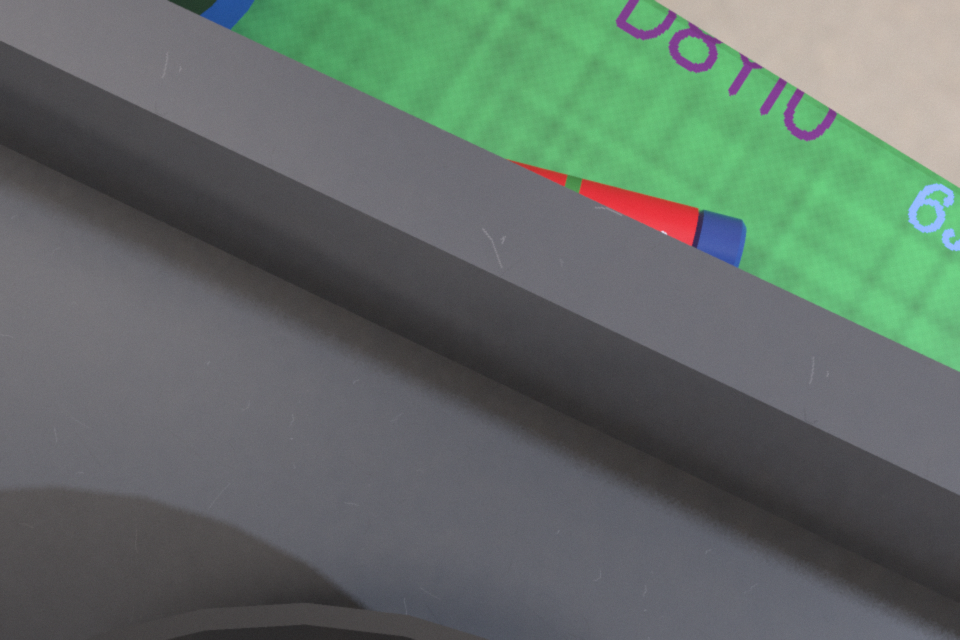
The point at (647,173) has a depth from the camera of 25.8 centimeters.
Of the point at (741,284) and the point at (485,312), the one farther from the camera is the point at (485,312).
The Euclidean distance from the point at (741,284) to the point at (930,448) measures 2.4 centimeters.
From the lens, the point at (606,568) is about 24.6 centimeters away.
